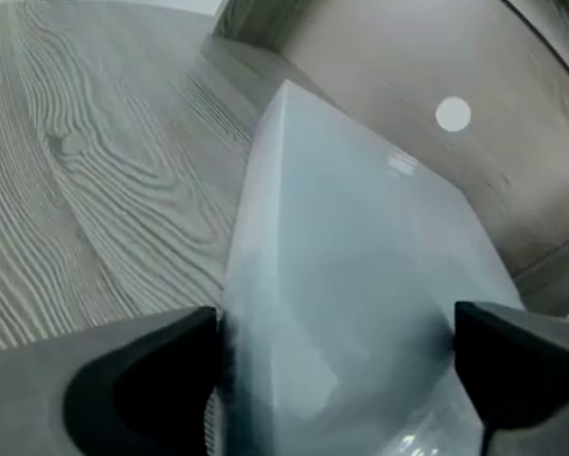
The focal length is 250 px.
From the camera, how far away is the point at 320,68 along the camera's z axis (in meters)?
0.338

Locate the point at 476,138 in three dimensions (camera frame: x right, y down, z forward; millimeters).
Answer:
(267, -123, 266)

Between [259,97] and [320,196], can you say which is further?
[259,97]

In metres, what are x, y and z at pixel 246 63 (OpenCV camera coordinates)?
(-0.054, -0.198, 0.269)

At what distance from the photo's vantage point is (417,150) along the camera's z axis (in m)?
0.323

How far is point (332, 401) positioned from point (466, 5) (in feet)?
1.358

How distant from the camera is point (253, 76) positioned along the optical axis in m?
0.258

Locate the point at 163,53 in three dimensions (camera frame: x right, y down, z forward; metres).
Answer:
(-0.122, -0.157, 0.196)

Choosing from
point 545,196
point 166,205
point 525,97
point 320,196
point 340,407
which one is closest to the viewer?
point 340,407

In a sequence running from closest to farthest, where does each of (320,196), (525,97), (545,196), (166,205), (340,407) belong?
(340,407) < (320,196) < (166,205) < (525,97) < (545,196)

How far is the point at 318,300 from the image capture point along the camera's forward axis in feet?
0.285

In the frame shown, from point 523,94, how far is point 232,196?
37.6 centimetres

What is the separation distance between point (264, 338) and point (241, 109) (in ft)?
0.647

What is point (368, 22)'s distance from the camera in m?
0.265

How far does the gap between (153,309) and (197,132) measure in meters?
0.120

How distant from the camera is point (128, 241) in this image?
11.1 cm

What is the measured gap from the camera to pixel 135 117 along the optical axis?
0.148 meters

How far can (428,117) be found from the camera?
29.0 cm

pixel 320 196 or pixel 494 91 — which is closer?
pixel 320 196

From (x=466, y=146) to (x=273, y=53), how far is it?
1.097ft

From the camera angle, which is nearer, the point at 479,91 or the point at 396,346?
the point at 396,346

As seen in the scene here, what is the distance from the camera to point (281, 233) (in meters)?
0.096

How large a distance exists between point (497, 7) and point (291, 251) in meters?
0.388
